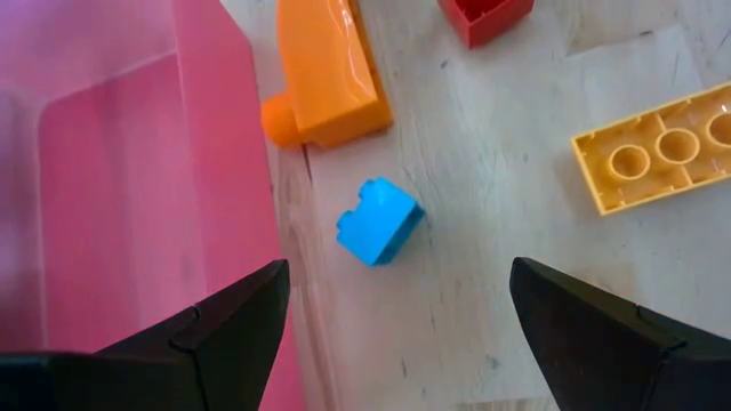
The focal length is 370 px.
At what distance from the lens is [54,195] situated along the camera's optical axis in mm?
238

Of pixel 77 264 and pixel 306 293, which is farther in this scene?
pixel 77 264

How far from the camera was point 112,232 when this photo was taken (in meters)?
0.223

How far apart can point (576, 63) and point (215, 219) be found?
167mm

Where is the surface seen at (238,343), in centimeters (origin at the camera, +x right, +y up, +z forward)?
(-2.6, -2.7, 7.3)

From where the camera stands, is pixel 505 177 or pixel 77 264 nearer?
pixel 505 177

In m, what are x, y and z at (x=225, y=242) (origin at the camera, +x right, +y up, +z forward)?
(-0.056, -0.013, 0.143)

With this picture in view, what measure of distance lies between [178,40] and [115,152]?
0.129 m

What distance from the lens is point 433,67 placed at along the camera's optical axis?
18.0 cm

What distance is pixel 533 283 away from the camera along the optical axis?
93 millimetres

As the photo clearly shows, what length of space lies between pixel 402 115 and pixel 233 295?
0.424ft

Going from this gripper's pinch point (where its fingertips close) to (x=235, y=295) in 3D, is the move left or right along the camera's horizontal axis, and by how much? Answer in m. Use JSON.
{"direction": "left", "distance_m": 0.039}

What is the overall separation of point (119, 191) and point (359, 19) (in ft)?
0.575

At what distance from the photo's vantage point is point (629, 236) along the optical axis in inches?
5.90

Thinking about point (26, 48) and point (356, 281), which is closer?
point (356, 281)

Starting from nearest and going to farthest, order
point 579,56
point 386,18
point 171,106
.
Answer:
point 579,56 → point 386,18 → point 171,106

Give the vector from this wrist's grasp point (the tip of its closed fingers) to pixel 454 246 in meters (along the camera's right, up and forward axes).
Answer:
(0.029, 0.002, 0.059)

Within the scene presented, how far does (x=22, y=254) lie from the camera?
22.7 cm

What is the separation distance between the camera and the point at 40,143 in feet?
0.806

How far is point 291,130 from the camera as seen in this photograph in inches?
6.74

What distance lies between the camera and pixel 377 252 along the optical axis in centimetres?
14.7

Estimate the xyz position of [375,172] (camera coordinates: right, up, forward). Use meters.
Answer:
(0.003, 0.018, 0.183)

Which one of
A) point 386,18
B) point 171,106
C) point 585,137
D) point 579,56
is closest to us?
point 585,137

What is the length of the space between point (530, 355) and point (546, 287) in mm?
85

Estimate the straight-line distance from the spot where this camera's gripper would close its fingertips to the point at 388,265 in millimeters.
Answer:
67

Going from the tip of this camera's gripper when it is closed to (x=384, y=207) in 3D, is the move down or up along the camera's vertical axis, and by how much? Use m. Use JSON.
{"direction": "up", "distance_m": 0.020}

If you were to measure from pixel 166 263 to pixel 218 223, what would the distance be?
0.095m
